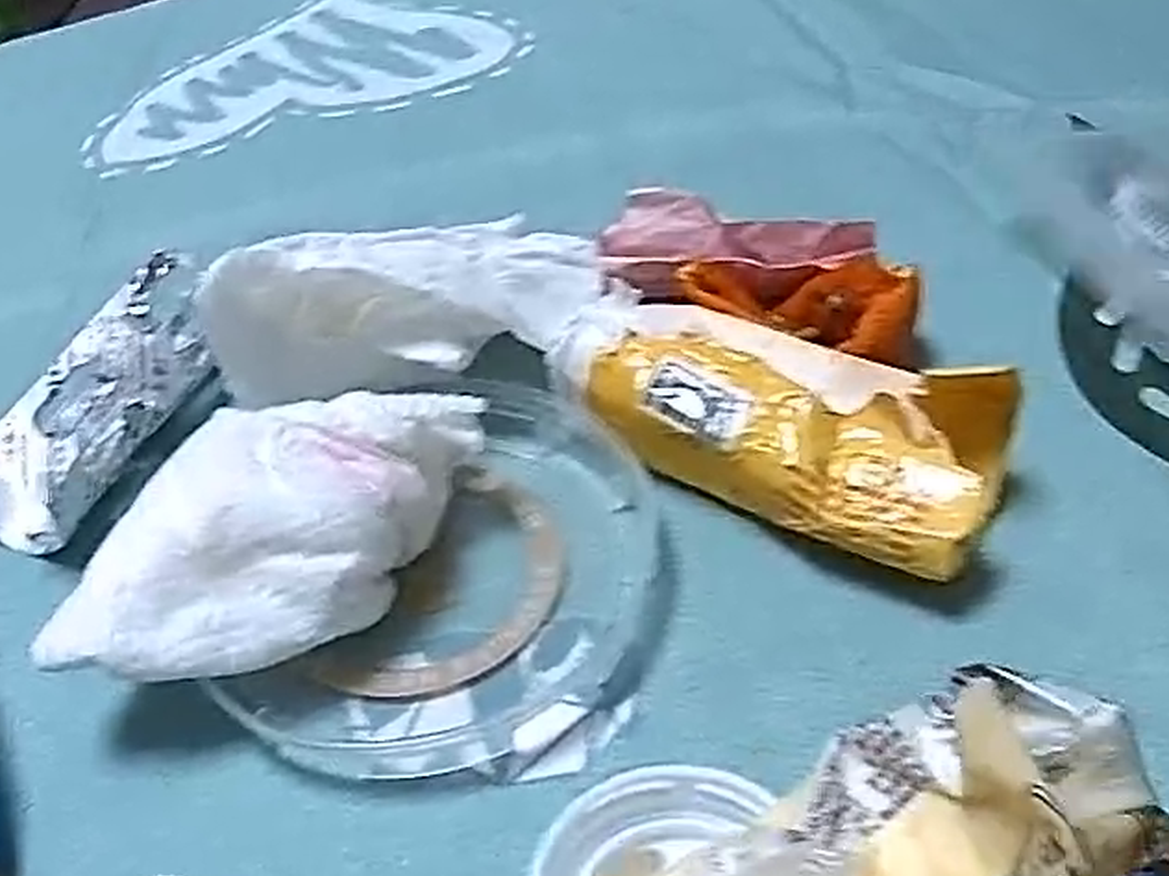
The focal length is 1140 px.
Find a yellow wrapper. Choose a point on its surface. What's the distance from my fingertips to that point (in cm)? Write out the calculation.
Where the fingertips would meet: pixel (665, 859), depth: about 13.1 cm
Yellow wrapper: pixel (875, 462), depth: about 19.7 cm
Ahead = object depth - fingertip depth = 19.7 - 13.1 = 6.6 cm
Right of the fingertips: about 3.7 cm
Down from the fingertips: about -5.2 cm
Straight-line distance = sqrt(ahead^2 + right^2 + down^2) = sqrt(6.6^2 + 3.7^2 + (-5.2)^2) = 9.2 cm
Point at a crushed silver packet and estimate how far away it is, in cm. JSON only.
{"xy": [135, 363], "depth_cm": 22.3}
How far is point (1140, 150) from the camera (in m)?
0.312
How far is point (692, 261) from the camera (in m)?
0.241
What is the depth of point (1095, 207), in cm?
28.9
